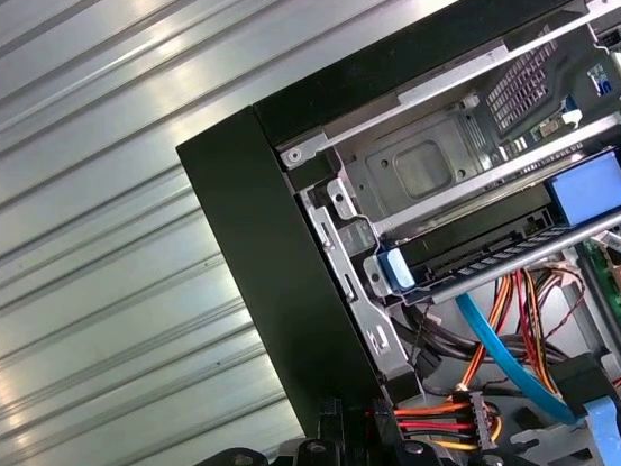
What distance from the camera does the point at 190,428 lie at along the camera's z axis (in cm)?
36.0

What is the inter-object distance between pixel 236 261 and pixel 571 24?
15.6cm

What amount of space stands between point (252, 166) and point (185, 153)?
2.8cm

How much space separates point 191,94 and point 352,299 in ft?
0.86

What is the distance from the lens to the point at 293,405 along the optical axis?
172 mm

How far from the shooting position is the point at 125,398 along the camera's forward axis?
0.37m

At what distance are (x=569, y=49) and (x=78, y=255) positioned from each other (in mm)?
374

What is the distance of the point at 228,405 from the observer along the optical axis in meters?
0.36

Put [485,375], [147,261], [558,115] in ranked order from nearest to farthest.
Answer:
1. [558,115]
2. [485,375]
3. [147,261]

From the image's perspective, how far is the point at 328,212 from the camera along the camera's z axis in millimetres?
176

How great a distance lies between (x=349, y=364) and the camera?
6.66 inches

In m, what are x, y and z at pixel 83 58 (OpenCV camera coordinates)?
(-0.189, -0.145, 0.377)

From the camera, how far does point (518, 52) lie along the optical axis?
167mm

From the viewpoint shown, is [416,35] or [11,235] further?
[11,235]

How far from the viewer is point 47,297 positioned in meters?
0.38

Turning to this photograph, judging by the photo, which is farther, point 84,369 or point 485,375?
point 84,369

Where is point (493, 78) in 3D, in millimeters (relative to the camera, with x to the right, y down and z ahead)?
(116, -98, 279)

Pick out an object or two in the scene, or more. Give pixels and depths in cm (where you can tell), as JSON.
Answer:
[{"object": "light blue data cable", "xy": [503, 354]}, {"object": "disk", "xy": [494, 259], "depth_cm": 18.7}]
